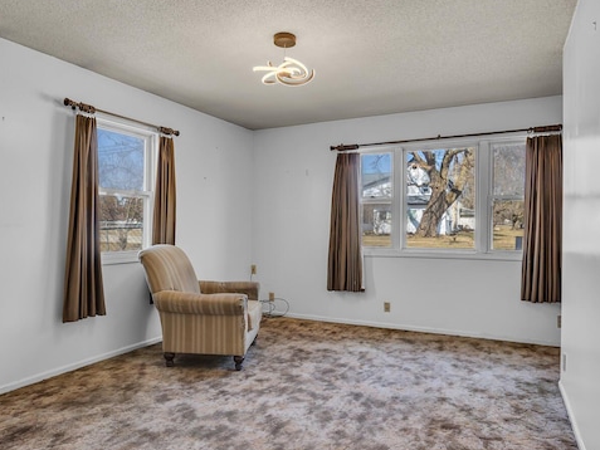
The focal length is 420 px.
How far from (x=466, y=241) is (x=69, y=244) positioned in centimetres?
389

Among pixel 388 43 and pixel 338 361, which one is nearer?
pixel 388 43

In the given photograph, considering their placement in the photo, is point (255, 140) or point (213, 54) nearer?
point (213, 54)

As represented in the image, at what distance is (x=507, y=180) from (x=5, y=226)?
4610 mm

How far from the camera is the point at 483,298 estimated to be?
4.49 metres

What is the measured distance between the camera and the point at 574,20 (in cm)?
249

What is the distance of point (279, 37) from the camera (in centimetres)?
293

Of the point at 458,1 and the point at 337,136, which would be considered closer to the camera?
the point at 458,1

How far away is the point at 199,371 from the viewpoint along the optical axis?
3.61 meters

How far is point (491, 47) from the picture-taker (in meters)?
3.06

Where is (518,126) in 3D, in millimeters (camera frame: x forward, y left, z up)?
(4325, -2334, 1052)

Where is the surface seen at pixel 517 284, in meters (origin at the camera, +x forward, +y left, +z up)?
(4.33, -2.30, -0.63)

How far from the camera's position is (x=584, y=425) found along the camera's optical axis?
216 cm

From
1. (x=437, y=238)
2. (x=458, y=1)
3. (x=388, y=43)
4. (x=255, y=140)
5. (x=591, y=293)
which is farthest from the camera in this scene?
(x=255, y=140)

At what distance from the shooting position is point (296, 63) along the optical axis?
284cm

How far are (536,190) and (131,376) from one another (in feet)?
13.4

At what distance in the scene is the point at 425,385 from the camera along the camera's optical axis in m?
3.23

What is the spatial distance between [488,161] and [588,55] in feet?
8.33

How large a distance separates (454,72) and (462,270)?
2162mm

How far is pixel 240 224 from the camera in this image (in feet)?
18.8

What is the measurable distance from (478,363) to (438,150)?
240cm

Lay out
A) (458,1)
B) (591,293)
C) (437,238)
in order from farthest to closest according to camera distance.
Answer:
1. (437,238)
2. (458,1)
3. (591,293)

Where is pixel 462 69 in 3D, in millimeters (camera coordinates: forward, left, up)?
(3508, -1398, 1337)
